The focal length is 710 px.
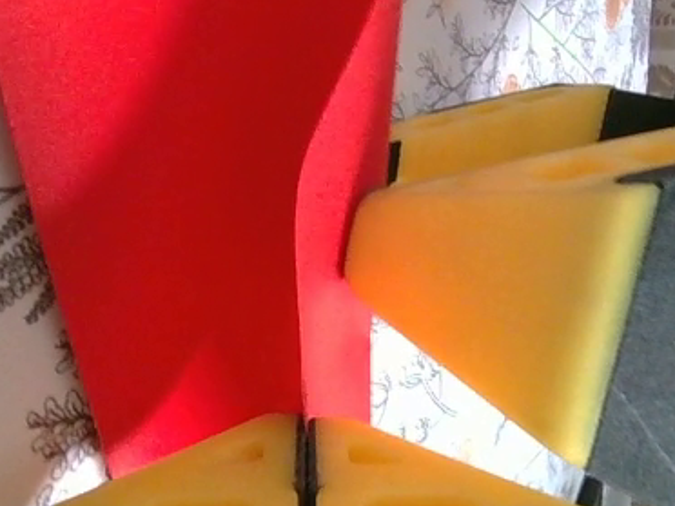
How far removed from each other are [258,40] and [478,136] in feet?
0.212

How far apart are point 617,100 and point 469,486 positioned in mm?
102

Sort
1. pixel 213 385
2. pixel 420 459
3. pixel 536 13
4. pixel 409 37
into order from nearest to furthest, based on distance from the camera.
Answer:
1. pixel 420 459
2. pixel 213 385
3. pixel 409 37
4. pixel 536 13

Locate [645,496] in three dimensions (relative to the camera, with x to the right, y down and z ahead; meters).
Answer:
(0.038, 0.030, 0.092)

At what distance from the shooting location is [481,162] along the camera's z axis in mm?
142

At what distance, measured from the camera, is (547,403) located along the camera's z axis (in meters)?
0.088

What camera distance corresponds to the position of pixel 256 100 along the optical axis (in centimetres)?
8.9

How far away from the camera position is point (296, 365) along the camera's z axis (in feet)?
0.319

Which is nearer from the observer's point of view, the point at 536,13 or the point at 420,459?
the point at 420,459

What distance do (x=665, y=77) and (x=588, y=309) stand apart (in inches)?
21.32

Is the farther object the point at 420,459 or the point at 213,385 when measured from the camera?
the point at 213,385

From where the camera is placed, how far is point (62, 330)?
89mm

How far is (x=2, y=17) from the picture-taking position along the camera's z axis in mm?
71

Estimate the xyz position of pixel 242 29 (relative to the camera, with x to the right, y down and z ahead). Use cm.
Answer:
(-1.2, -2.8, 8.8)

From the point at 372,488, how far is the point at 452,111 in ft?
0.325

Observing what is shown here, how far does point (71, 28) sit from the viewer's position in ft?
0.249

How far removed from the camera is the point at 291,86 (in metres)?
0.089
